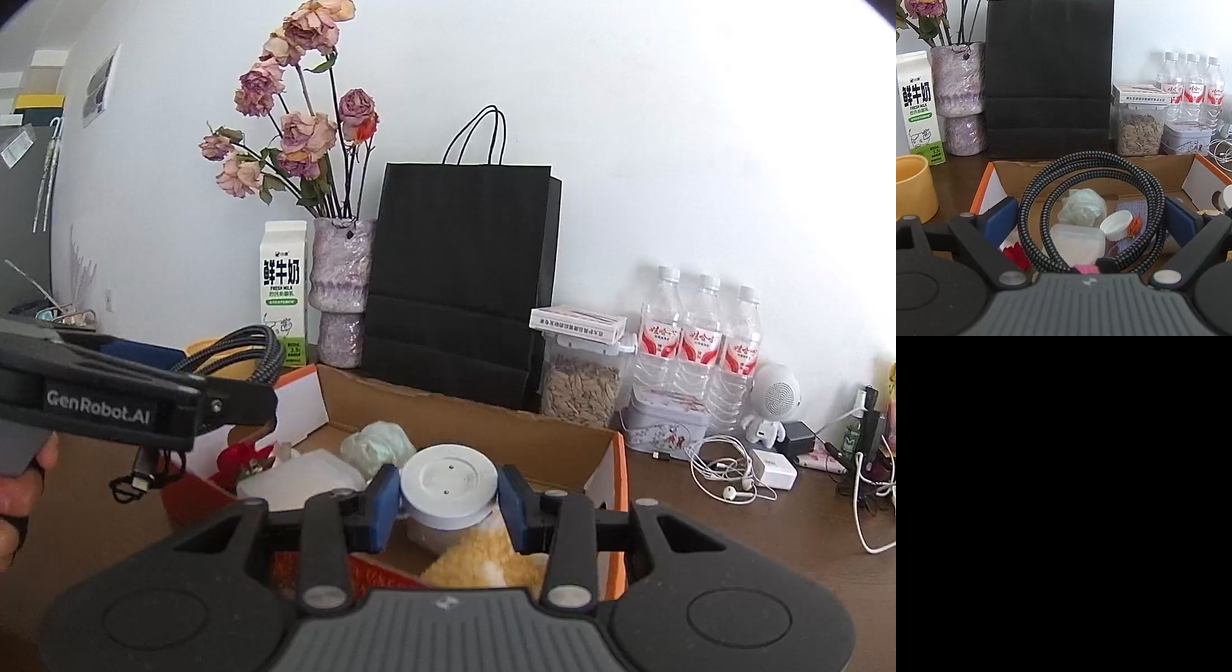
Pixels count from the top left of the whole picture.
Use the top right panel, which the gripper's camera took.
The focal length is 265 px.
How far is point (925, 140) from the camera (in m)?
0.45
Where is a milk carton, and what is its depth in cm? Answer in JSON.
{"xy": [917, 108], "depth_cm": 42.7}
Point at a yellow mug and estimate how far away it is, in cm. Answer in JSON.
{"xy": [903, 193], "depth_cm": 28.0}
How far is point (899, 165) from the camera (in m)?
0.34
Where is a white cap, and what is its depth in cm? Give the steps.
Location: (1116, 223)
Edge pixels: (1104, 234), (1133, 216)
Size in the image = √((1133 - 1104)² + (234 - 216)²) = 34 px
Physical size ≈ 3.8 cm
Depth = focal length · physical size / size in the image = 265 · 3.8 / 34 = 29.6 cm
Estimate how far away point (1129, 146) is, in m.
0.56
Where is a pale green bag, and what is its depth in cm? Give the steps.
Location: (1084, 205)
Edge pixels: (1062, 204), (1106, 210)
Size in the image = √((1106 - 1062)² + (210 - 204)²) = 44 px
Physical size ≈ 5.4 cm
Depth = focal length · physical size / size in the image = 265 · 5.4 / 44 = 32.5 cm
